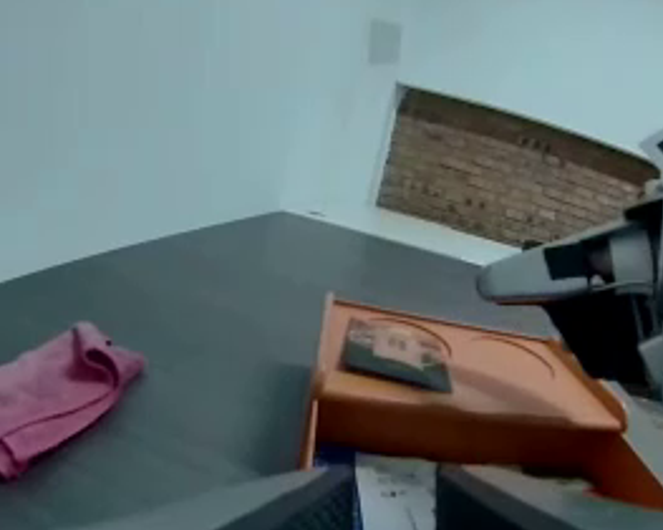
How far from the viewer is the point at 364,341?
26.2 centimetres

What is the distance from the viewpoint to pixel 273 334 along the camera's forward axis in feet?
1.36

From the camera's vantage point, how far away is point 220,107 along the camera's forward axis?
0.72 m

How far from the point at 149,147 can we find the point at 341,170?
120.3cm

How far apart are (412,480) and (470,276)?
28.53 inches

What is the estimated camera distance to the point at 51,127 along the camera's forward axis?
400 millimetres

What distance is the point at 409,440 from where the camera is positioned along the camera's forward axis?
23.3cm

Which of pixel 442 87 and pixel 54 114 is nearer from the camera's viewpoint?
pixel 54 114

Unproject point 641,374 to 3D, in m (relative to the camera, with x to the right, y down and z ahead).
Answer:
(0.185, 0.066, 0.179)

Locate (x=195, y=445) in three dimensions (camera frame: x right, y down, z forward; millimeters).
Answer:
(-94, 119, 239)

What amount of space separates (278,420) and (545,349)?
0.26 m

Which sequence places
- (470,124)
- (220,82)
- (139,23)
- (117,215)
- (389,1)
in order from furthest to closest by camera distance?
1. (470,124)
2. (389,1)
3. (220,82)
4. (117,215)
5. (139,23)

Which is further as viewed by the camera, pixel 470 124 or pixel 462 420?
pixel 470 124

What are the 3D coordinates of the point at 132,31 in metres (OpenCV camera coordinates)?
(-0.276, -0.314, 0.458)

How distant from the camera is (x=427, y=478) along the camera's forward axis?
0.730 ft

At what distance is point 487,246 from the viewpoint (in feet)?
4.76

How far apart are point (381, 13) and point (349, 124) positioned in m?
0.51

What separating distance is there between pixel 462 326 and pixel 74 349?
0.33 meters

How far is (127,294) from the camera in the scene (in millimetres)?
431

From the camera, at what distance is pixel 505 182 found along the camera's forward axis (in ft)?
5.75

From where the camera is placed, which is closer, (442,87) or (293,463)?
(293,463)

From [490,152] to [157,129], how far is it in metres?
1.60

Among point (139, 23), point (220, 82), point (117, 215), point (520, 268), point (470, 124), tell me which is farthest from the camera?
point (470, 124)
